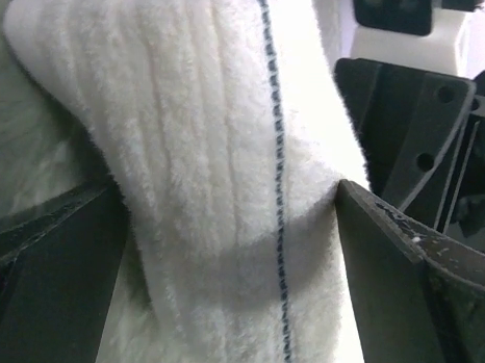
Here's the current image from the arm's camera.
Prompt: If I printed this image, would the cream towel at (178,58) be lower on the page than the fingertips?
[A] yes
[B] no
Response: B

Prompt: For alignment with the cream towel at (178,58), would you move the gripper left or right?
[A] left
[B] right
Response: A

